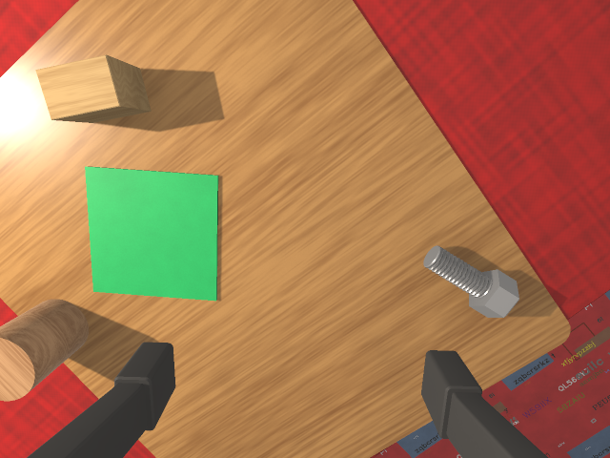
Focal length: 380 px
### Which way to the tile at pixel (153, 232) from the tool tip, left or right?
Left for the tile at pixel (153, 232).

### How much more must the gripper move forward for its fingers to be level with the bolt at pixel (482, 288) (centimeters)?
11.2 cm ahead.

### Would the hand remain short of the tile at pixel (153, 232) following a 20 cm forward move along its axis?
no

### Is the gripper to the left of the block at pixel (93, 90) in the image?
no

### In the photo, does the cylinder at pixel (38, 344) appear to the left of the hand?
yes

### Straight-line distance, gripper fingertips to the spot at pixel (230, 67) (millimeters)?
Around 181 mm to the spot at pixel (230, 67).

